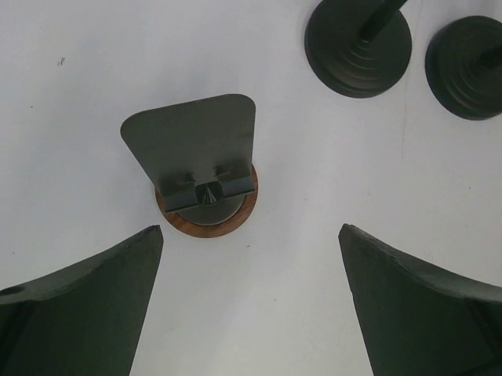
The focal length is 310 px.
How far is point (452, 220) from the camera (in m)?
0.32
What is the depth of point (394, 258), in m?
0.10
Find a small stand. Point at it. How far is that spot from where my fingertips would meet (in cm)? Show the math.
Where the fingertips would meet: at (249, 226), depth ≈ 14.9 cm
Small stand: at (464, 52), depth ≈ 32.3 cm
Forward = object depth - fingertip depth = 32.3 - 14.9 = 17.4 cm
Right of the fingertips ≈ 22.6 cm
Down from the fingertips ≈ -16.4 cm
Straight-line distance = sqrt(forward^2 + right^2 + down^2) = sqrt(17.4^2 + 22.6^2 + (-16.4)^2) = 32.9 cm
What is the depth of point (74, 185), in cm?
27.3
